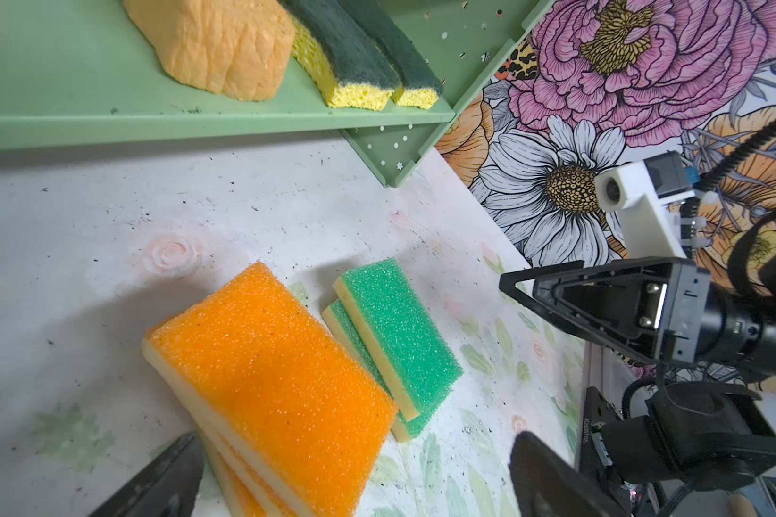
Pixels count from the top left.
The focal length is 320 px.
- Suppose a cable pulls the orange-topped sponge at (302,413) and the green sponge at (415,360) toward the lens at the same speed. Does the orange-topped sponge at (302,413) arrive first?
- yes
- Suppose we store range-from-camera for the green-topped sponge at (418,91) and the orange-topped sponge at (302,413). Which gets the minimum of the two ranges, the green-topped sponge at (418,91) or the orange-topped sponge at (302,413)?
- the orange-topped sponge
